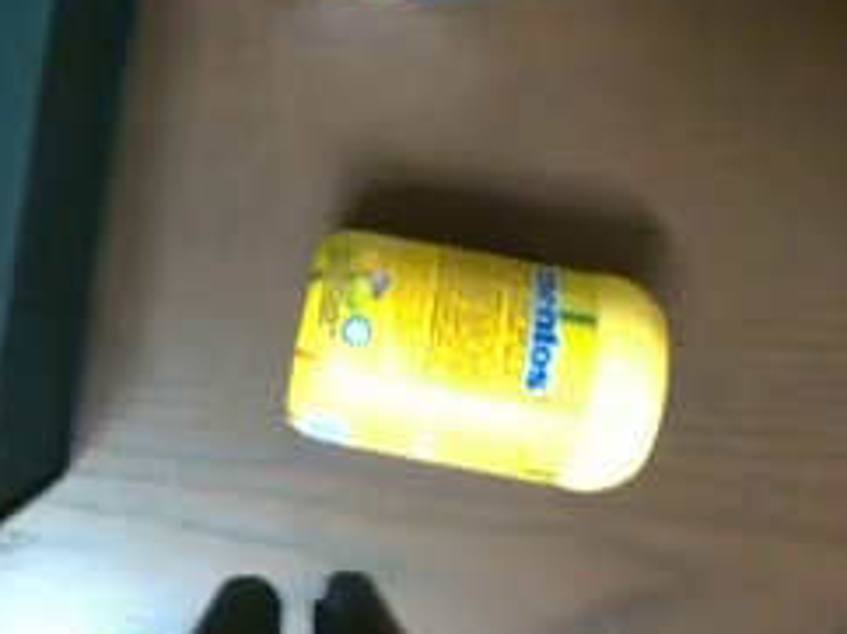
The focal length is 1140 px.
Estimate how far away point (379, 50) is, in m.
0.338
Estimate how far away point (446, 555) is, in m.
0.334
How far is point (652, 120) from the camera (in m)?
0.333
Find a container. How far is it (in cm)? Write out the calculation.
Location: (477, 359)
Edges: (302, 331), (664, 396)
Size in the image = √((664 − 302)² + (396 − 331)²) = 368 px
Physical size ≈ 9.1 cm
Depth = focal length × physical size ÷ size in the image = 1140 × 9.1 ÷ 368 = 28.2 cm
